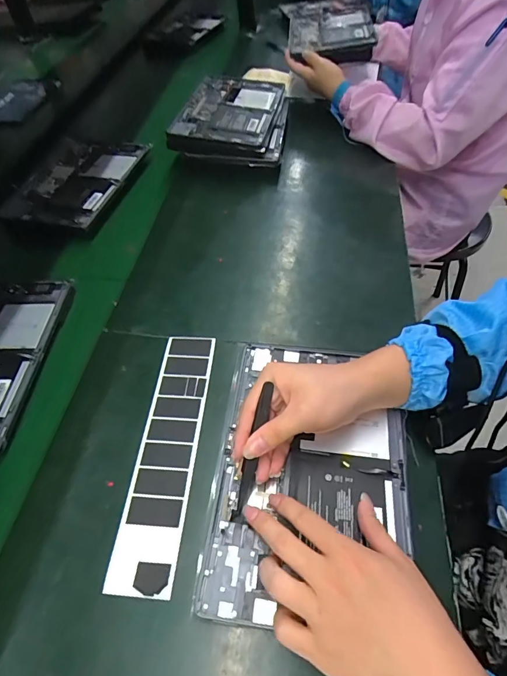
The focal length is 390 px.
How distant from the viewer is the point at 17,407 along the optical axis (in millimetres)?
431

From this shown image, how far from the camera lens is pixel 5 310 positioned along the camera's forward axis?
51.5 cm

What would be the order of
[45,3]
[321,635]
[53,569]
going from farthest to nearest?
[45,3] > [53,569] > [321,635]

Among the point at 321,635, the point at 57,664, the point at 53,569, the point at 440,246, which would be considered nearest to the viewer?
the point at 321,635

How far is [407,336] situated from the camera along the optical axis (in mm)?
369

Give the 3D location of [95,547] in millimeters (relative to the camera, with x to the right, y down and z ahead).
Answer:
(-140, 186, 342)

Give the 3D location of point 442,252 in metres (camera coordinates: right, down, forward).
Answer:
(0.468, -0.211, 0.963)

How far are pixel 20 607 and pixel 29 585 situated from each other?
0.63 inches

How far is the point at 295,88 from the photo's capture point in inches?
36.21

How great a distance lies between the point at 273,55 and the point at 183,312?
33.89 inches

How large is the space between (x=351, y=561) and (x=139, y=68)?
1338 mm

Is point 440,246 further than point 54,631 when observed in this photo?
Yes

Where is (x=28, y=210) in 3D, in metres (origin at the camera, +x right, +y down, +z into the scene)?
(-0.352, -0.199, 0.614)

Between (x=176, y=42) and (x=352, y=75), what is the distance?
17.79 inches

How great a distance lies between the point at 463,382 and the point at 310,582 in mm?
225

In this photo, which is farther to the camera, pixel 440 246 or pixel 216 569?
pixel 440 246

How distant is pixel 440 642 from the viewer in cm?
23.0

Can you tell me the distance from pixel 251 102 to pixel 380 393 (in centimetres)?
65.2

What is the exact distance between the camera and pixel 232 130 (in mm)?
670

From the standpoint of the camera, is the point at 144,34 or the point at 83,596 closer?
the point at 83,596

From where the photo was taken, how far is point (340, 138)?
760mm

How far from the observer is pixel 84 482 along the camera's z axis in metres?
0.37

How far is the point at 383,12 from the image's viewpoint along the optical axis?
1.12 meters
